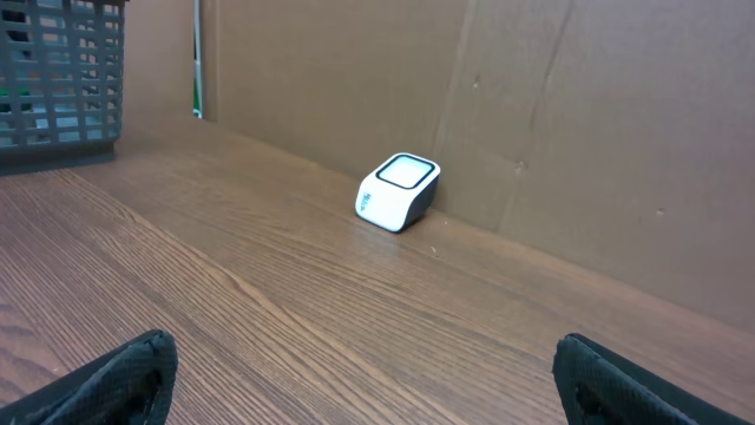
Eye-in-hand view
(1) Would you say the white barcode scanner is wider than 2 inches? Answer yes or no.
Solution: Yes
